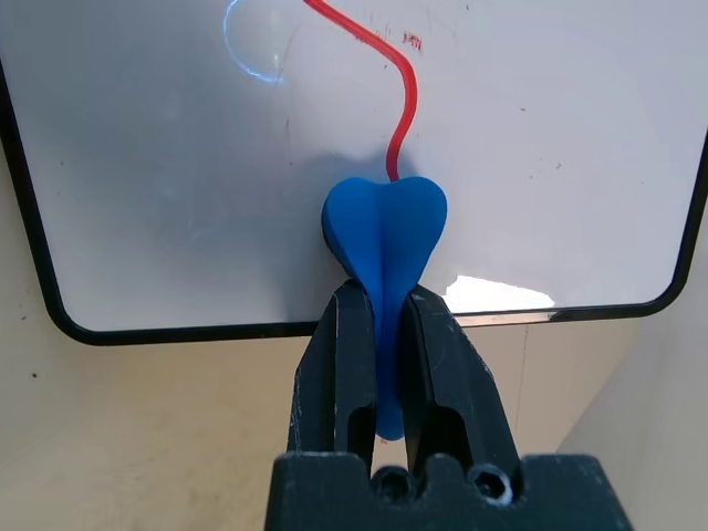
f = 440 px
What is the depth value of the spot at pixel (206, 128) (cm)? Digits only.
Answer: 12.3
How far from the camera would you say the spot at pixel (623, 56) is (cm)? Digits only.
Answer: 12.7
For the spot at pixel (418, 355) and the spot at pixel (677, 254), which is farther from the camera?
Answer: spot at pixel (677, 254)
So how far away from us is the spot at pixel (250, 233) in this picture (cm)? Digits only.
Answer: 13.3
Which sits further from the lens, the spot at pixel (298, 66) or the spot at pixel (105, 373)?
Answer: spot at pixel (105, 373)
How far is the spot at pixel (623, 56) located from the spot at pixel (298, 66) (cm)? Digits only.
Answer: 9.6
